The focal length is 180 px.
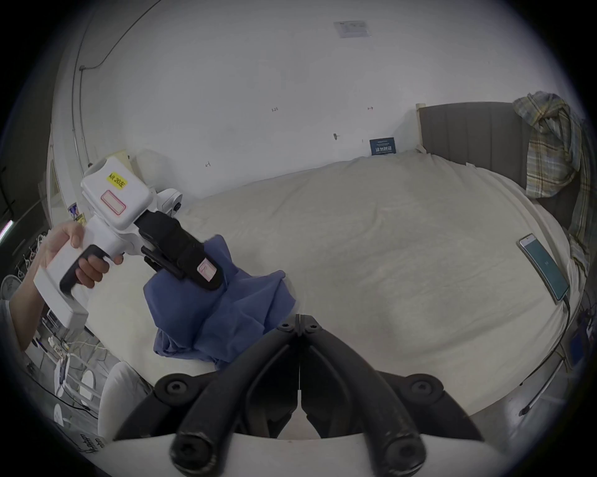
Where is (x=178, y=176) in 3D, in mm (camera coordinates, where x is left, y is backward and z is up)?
(1071, -1282, 561)

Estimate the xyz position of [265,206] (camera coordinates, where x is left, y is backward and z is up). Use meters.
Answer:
(0.121, -0.624, 0.115)

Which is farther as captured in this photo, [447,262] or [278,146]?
[278,146]

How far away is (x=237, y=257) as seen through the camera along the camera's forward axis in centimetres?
39.8

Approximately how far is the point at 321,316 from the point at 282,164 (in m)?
1.132

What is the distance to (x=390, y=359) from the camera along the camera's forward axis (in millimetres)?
146

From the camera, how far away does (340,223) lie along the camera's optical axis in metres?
0.399

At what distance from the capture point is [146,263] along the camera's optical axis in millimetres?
522

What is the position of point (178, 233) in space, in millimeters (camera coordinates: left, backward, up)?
(138, -174, 7)

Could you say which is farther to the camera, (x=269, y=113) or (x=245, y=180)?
(x=245, y=180)

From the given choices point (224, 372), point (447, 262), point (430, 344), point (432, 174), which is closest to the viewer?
point (224, 372)

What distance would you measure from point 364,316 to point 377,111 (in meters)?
1.212

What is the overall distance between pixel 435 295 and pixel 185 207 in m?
1.508

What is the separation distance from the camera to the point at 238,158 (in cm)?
116.0

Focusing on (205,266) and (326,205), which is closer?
(205,266)

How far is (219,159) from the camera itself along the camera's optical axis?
117.5 cm

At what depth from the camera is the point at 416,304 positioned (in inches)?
7.36

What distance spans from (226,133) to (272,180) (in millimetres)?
551

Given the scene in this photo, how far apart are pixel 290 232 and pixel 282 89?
1045mm

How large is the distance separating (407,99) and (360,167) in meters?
0.700

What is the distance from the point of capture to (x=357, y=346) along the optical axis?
0.569 ft

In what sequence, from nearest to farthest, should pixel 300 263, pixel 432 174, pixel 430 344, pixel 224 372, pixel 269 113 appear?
1. pixel 224 372
2. pixel 430 344
3. pixel 300 263
4. pixel 432 174
5. pixel 269 113

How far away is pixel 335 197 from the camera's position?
0.534 metres
